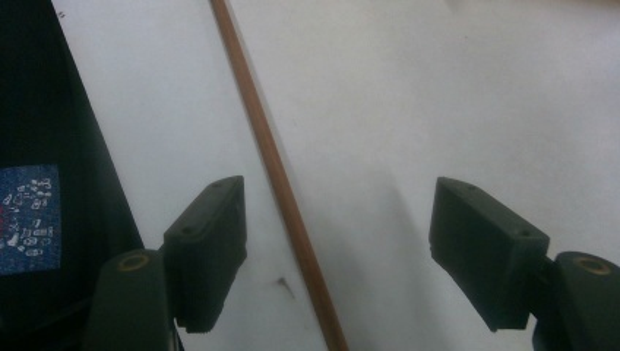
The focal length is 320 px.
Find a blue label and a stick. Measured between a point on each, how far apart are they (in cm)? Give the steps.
Blue label: pixel (28, 183), depth ≈ 15.0 cm
Stick: pixel (293, 223), depth ≈ 12.6 cm
Offset in the image plane ≈ 12.9 cm
Depth offset = 15.0 - 12.6 = 2.4 cm
Distance = √(offset in the image plane² + depth offset²) = √(12.9² + 2.4²) = 13.1 cm
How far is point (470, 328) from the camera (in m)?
0.121
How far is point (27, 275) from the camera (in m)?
0.142
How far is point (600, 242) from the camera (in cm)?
12.1
